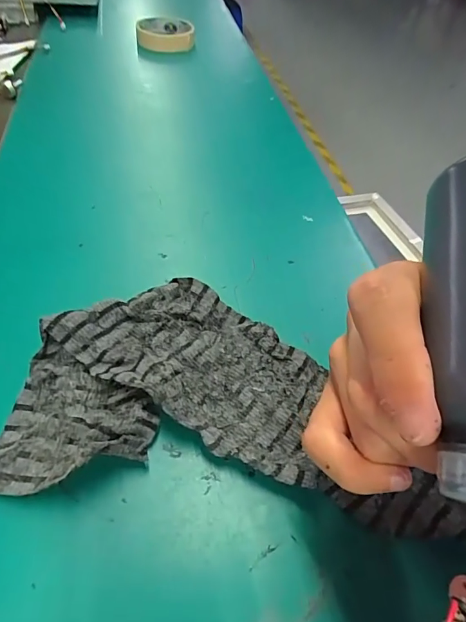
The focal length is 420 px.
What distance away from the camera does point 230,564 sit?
0.610 feet

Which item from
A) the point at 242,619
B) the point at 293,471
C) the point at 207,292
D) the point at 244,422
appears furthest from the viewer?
the point at 207,292

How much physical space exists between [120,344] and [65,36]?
624mm

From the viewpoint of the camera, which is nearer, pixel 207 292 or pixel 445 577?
pixel 445 577

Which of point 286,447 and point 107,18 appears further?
point 107,18

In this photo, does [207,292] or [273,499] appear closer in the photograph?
[273,499]

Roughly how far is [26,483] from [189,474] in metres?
0.07

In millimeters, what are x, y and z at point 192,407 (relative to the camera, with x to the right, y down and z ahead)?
(-22, 53, 230)

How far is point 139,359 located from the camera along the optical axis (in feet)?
0.78

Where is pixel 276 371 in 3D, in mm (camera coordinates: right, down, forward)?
(25, 36, 247)

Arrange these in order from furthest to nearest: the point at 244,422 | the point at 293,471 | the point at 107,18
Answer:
the point at 107,18, the point at 244,422, the point at 293,471

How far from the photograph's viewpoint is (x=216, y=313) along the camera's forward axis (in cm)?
27.0

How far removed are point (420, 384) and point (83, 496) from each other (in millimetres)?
166

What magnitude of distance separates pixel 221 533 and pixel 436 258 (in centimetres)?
15.0

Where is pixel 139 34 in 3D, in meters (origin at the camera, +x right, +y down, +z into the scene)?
(-0.135, -0.402, 0.612)

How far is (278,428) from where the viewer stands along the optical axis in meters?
0.22

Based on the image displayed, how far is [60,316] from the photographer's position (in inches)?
9.56

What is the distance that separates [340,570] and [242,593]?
1.79 inches

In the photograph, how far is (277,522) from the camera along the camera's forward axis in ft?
0.65

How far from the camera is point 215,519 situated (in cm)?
19.8

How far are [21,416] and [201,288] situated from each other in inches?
4.87

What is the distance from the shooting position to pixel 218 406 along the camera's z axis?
0.23m

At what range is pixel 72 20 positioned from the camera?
2.205ft
